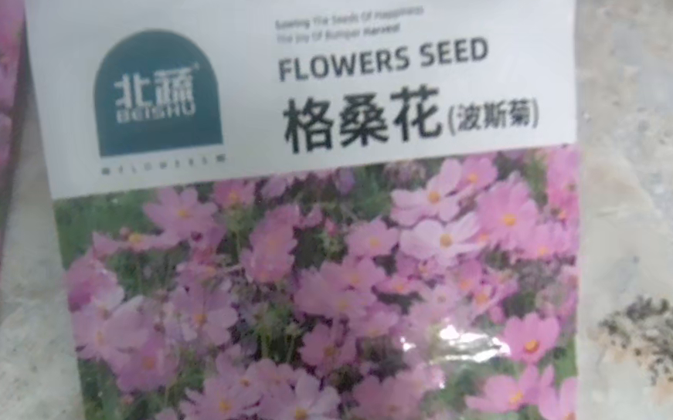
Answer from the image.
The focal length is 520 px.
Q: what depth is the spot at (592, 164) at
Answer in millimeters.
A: Roughly 122mm.
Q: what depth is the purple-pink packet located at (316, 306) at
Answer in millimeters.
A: Roughly 117mm.
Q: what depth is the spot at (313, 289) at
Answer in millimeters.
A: Roughly 116mm.
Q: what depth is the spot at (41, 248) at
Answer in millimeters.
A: Roughly 112mm.
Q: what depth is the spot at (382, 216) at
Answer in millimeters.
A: Roughly 116mm.
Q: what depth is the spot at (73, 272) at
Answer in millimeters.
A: Roughly 112mm.
